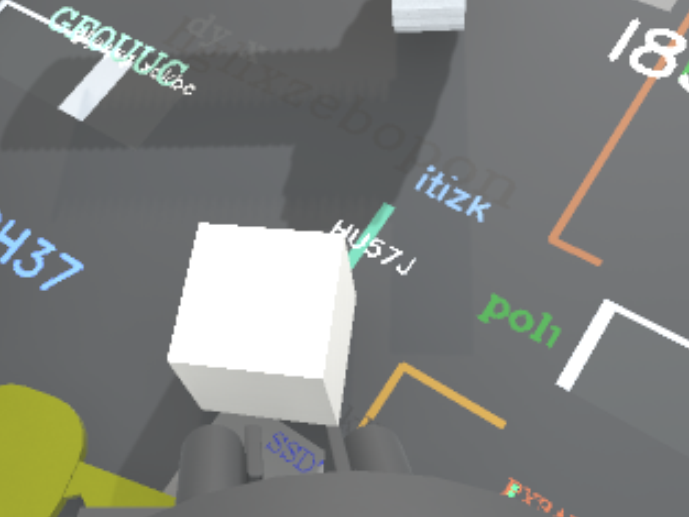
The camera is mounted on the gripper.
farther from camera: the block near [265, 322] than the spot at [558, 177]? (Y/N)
N
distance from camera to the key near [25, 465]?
about 17.2 centimetres
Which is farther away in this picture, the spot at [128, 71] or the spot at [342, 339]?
the spot at [128, 71]
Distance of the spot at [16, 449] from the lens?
about 17.4 centimetres
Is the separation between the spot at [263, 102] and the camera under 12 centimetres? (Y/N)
N
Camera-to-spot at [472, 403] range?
about 17.4 centimetres
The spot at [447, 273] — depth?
about 18.6 centimetres
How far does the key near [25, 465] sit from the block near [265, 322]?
about 5.7 centimetres
